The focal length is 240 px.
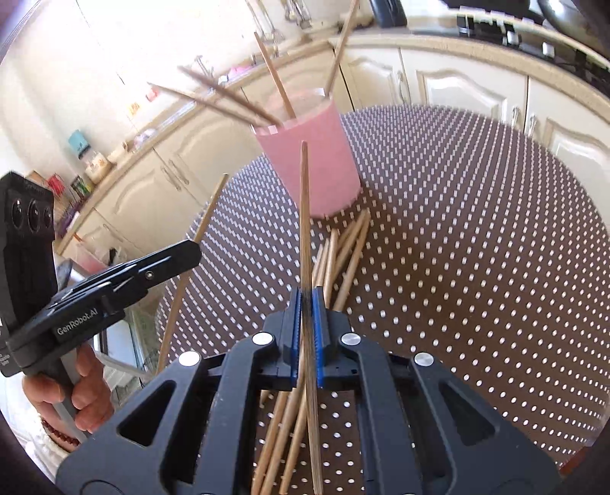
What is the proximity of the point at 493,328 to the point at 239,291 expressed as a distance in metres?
0.228

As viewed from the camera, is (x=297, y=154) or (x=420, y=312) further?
(x=297, y=154)

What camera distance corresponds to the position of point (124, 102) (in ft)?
3.086

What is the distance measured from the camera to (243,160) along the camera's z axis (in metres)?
0.966

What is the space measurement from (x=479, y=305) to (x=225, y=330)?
221mm

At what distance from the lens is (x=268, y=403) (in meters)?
0.146

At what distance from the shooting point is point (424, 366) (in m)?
0.062

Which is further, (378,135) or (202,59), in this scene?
(202,59)

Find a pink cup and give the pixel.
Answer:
(313, 160)

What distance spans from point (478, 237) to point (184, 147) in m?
0.984

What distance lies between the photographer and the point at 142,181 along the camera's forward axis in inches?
32.03

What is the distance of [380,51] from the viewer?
1.862ft

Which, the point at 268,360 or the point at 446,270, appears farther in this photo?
the point at 446,270

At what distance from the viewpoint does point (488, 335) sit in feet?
0.381

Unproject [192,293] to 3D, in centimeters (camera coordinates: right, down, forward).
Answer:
(-13.4, 7.1, 24.9)

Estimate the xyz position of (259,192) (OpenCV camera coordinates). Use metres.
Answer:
(-0.065, -0.059, 0.322)

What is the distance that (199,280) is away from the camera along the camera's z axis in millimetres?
257

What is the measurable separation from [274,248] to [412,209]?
14.6cm
